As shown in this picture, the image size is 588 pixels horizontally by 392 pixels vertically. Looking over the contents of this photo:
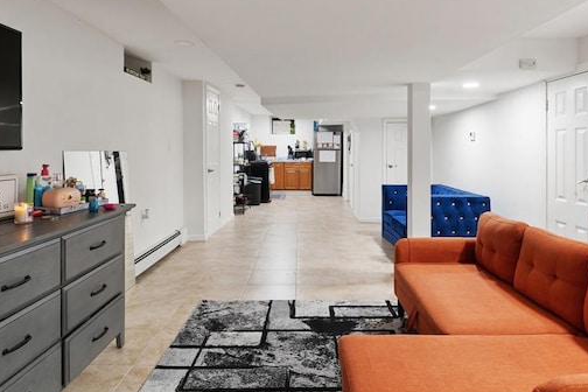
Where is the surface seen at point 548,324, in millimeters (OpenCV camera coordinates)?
(1257, 635, 2030)

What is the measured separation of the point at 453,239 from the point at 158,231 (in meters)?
3.53

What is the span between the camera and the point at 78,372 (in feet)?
7.58

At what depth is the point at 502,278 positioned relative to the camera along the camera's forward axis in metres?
2.71

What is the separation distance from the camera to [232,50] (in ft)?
9.76

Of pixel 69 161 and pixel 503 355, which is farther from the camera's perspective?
pixel 69 161

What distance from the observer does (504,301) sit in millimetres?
2338

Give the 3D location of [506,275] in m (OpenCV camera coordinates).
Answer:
(1.37, 0.51, 2.66)

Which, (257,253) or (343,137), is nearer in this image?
(257,253)

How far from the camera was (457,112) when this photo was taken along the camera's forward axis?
7350 millimetres

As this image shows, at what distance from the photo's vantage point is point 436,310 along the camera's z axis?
7.36 feet

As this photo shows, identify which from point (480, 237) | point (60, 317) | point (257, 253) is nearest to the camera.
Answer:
point (60, 317)

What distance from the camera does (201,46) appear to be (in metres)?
4.15

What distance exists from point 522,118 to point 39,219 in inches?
196

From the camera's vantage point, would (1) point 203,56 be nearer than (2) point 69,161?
No

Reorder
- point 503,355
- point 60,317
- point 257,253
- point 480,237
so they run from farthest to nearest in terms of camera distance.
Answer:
point 257,253
point 480,237
point 60,317
point 503,355

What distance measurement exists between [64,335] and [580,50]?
186 inches

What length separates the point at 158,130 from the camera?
5.18 m

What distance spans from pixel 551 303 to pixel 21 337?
99.0 inches

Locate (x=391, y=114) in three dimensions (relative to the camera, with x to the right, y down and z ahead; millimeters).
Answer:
(1694, -1411, 7185)

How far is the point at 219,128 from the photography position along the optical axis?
23.9 feet

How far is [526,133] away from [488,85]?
74cm

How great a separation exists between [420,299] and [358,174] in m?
5.67
